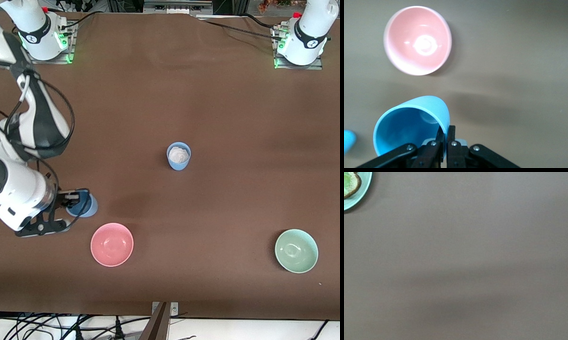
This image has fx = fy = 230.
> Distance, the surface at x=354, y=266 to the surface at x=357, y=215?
4.7 inches
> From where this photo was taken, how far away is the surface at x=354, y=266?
21.9 inches
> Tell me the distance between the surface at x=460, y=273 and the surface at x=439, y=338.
6.9 inches
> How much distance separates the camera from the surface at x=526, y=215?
20.8 inches
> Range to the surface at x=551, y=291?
21.7 inches
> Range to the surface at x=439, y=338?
22.8 inches
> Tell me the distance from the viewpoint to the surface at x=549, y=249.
21.1 inches
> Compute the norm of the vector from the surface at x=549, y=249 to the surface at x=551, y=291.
4.1 inches
